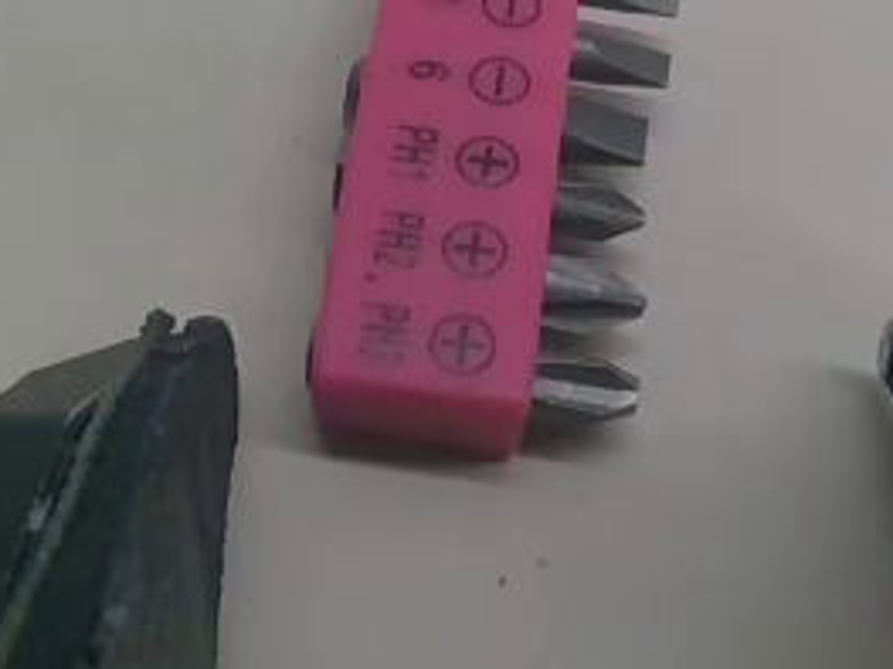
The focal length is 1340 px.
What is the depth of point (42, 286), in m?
0.102
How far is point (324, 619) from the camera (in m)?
0.091
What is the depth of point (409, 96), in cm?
10.1
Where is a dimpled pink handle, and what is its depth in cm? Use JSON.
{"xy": [436, 259], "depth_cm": 9.5}
